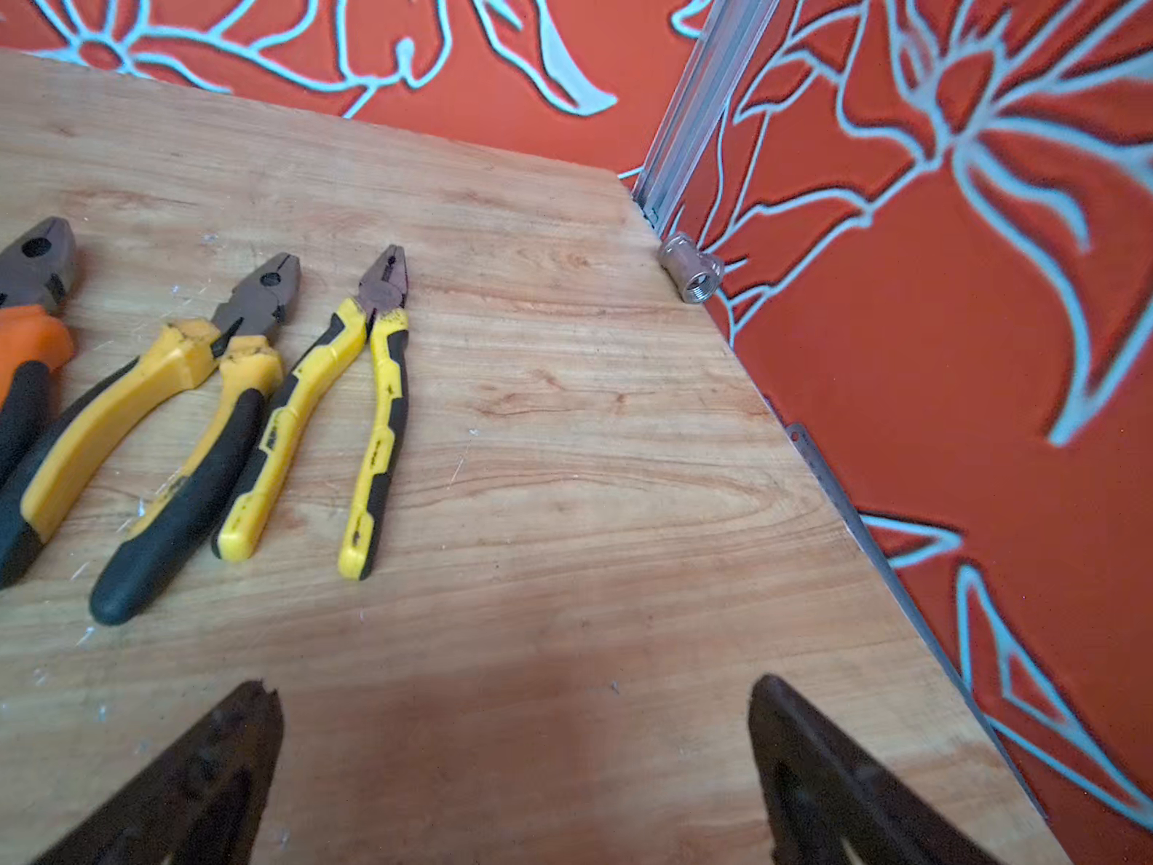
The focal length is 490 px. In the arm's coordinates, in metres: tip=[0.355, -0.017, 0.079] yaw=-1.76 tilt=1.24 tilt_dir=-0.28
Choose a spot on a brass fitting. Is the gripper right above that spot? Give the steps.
Brass fitting: at (693, 267)
Spot straight below the gripper: (453, 779)
Error right in the image ≈ 0.139 m
Error up in the image ≈ 0.287 m
Image right, in the arm's axes = (cos(yaw), sin(yaw)) = (cos(-1.76), sin(-1.76)) = (-0.188, -0.982)
Image up, in the arm's axes = (-sin(yaw), cos(yaw)) = (0.982, -0.188)
Move = error right · image right + error up · image up = 0.139 · (-0.188, -0.982) + 0.287 · (0.982, -0.188) = (0.256, -0.190) m
Goal = tip + move = (0.355, -0.017) + (0.256, -0.190) = (0.611, -0.207) m
Length of the move = √(0.256² + (-0.190)²) = 0.319 m
Lined up (within 0.02 m)? 0.319 ≥ 0.02, so no
